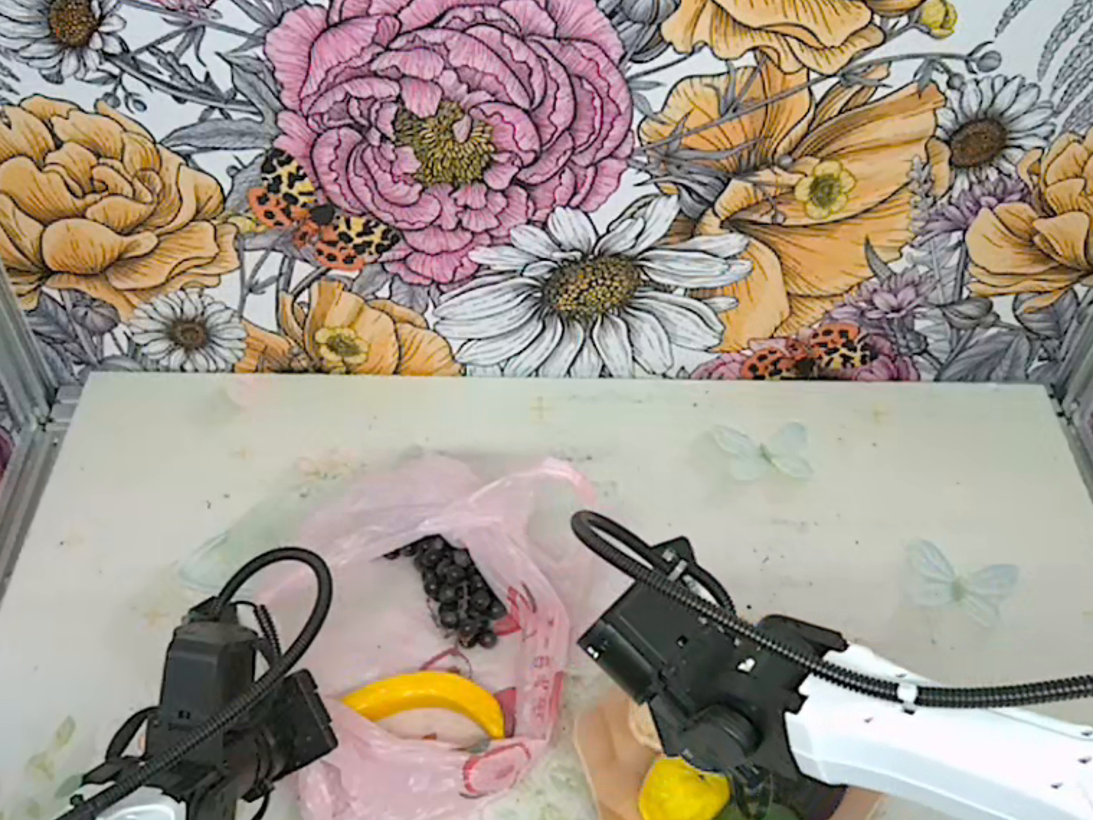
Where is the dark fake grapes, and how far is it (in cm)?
(467, 604), 102.0 cm
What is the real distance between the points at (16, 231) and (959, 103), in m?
0.93
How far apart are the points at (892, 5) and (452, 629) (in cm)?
67.1
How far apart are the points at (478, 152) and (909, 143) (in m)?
0.41
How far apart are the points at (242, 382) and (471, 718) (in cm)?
52.0
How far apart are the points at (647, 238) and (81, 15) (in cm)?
56.2
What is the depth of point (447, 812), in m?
0.92
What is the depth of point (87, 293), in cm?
117.7
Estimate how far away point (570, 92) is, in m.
1.00
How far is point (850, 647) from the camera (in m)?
0.60
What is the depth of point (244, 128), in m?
1.03
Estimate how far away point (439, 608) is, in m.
1.02
